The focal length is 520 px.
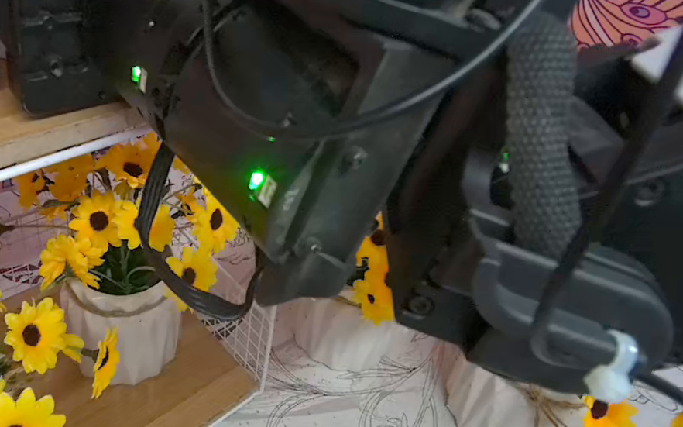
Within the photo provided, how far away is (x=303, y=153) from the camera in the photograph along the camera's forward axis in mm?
121

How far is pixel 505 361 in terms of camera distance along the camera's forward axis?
13.5cm

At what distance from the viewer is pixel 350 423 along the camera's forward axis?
0.408 metres

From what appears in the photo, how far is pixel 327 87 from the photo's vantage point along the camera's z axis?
0.124 m

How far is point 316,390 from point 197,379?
0.097 meters

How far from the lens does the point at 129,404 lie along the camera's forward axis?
0.352m

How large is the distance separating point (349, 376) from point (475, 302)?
0.337 meters

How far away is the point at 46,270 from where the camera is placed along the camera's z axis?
29.0 cm

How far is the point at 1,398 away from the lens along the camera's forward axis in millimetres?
196

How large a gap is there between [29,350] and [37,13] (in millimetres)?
167

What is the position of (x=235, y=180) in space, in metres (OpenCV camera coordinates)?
(-0.028, -0.008, 0.132)

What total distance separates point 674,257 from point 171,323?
30.8 centimetres

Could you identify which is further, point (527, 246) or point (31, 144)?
point (31, 144)

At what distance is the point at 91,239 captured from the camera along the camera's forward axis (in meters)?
0.302

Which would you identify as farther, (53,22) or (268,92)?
(53,22)

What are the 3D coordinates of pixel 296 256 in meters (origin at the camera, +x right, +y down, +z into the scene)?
(-0.013, 0.010, 0.132)

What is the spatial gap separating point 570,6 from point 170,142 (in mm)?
102

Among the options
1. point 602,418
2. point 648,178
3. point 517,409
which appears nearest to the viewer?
point 648,178

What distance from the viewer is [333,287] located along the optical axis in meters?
0.146

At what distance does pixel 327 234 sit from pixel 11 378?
7.88 inches

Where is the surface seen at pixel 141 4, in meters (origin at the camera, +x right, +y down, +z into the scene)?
(-0.060, -0.059, 0.147)

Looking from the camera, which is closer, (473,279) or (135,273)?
(473,279)

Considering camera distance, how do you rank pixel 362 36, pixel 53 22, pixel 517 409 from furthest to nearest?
pixel 517 409 → pixel 53 22 → pixel 362 36
